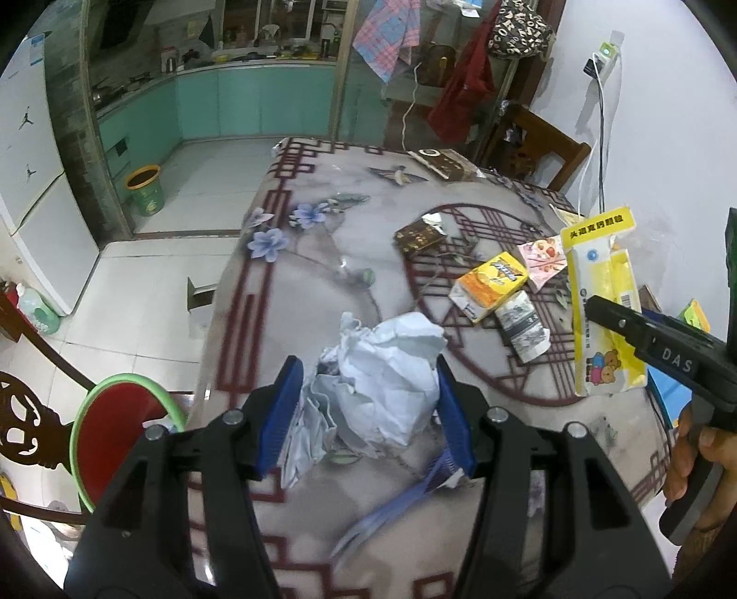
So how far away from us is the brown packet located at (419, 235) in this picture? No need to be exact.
about 41 cm
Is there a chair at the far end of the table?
Yes, a wooden chair stands at the table's far end.
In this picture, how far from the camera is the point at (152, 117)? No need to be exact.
about 141 cm
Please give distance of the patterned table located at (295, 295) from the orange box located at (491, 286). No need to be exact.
about 25 cm
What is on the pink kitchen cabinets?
The kitchen cabinets are actually teal green, and their countertop holds various kitchen items.
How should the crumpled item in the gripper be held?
Close the jaws gently around its middle and lift slowly so that loose folds don't snag on anything.
